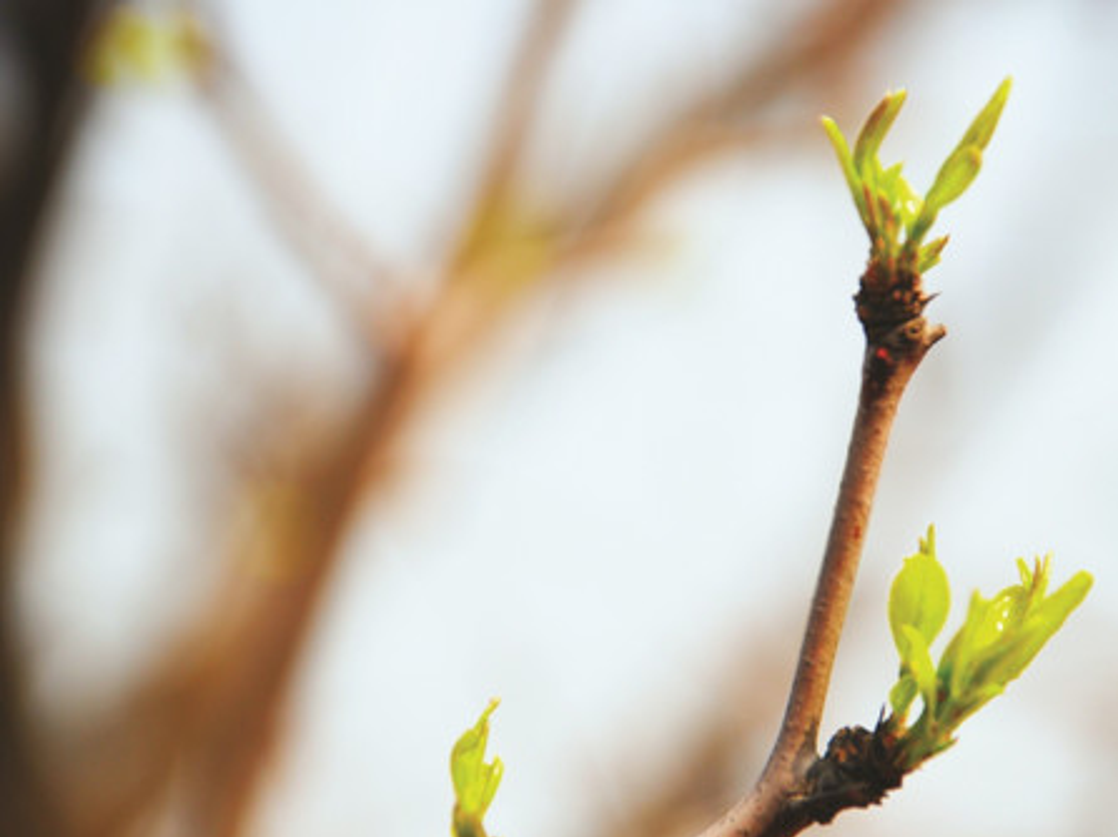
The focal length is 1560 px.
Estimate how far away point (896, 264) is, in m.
0.190
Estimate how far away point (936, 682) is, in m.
0.192
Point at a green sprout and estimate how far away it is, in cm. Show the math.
Location: (971, 645)
Edges: (886, 727), (1049, 560)
Size in pixels = sqrt((1049 - 886)**2 + (727 - 560)**2) = 233 px
True size ~ 2.9 cm
Distance from the camera = focal length * true size / size in pixels = 1560 * 2.9 / 233 = 19.4 cm
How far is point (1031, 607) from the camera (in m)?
0.192
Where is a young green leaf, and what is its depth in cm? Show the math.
Location: (921, 592)
Edges: (896, 642), (928, 527)
Size in pixels = sqrt((928 - 896)**2 + (642 - 527)**2) = 119 px
True size ~ 1.5 cm
Distance from the camera = focal length * true size / size in pixels = 1560 * 1.5 / 119 = 19.7 cm
